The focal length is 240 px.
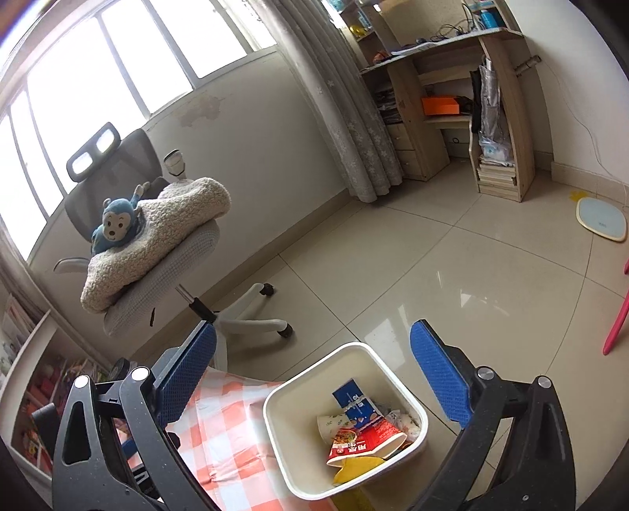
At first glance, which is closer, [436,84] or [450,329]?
[450,329]

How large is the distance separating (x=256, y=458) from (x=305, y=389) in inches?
6.48

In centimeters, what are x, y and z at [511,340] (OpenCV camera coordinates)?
(51.8, 22.0, 45.4)

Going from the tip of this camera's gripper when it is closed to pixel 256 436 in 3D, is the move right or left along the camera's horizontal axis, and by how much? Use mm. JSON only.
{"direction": "left", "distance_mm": 105}

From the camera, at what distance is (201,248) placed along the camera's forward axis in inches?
23.10

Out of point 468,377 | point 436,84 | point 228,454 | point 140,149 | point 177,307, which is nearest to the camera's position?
point 468,377

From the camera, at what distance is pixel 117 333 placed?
0.47 m

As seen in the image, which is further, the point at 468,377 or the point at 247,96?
the point at 247,96

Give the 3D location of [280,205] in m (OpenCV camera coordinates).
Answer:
(-0.198, -0.300, 1.389)

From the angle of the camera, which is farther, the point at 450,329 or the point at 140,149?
the point at 140,149

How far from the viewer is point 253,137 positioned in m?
1.19

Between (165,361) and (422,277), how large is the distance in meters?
0.84

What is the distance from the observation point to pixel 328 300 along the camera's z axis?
938 mm

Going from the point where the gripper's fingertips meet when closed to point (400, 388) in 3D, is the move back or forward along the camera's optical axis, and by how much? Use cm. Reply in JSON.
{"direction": "forward", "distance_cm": 16.9}

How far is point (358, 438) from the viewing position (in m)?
0.37

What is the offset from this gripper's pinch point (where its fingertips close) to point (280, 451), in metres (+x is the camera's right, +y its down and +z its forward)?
(-0.056, 0.275, 0.165)

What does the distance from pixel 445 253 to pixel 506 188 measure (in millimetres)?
461

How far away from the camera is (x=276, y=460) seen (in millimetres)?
298

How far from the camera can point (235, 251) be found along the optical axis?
1365 millimetres

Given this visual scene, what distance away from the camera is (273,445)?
0.30 metres

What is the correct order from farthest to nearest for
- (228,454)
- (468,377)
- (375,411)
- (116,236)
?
(116,236)
(375,411)
(228,454)
(468,377)

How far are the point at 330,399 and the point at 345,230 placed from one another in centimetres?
95.9

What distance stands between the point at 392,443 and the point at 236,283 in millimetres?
1253

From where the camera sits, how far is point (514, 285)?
0.55m

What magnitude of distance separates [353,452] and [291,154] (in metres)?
1.38

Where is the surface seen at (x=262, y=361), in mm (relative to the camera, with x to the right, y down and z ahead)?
(-195, 389, 836)

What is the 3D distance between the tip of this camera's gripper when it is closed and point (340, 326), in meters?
0.72
